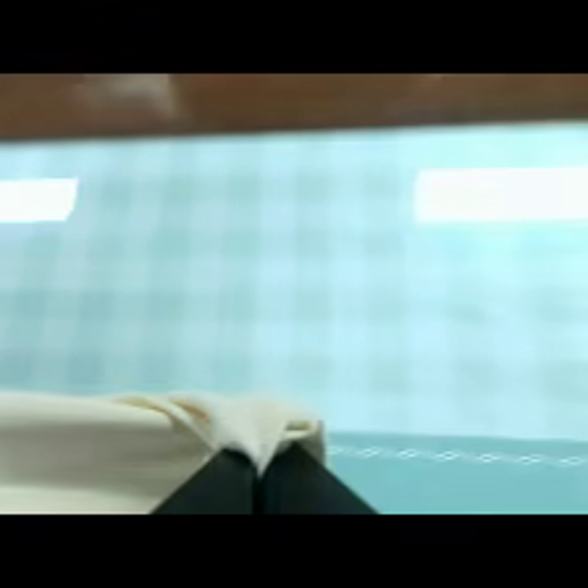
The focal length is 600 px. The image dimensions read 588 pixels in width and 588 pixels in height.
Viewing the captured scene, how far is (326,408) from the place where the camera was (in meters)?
0.594

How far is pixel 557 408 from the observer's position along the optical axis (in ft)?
1.846

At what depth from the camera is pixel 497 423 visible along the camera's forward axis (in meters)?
0.564

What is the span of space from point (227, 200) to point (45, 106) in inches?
11.76

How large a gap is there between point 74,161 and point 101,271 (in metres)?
0.169

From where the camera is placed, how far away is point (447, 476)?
1.803 ft

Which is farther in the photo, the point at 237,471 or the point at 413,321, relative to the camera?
the point at 413,321

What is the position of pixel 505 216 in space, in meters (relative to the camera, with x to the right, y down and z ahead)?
(0.271, -0.120, 0.654)

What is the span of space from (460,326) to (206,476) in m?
0.512

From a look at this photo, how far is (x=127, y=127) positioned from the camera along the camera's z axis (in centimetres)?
77.4

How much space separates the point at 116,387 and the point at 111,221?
0.690 feet

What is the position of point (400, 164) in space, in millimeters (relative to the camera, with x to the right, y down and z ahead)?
(169, -189, 700)

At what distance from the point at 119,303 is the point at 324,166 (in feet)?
0.943

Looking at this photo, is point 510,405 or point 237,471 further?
point 510,405

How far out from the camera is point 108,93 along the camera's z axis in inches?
31.46

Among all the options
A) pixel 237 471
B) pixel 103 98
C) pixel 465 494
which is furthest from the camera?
pixel 103 98

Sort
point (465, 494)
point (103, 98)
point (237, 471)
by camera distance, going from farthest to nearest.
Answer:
point (103, 98) → point (465, 494) → point (237, 471)

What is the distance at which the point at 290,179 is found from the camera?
71.1 centimetres

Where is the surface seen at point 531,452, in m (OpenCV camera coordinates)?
(0.251, 0.115, 0.549)

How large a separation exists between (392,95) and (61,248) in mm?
442

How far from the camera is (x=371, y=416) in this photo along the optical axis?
1.919 feet

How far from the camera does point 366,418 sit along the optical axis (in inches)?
22.98
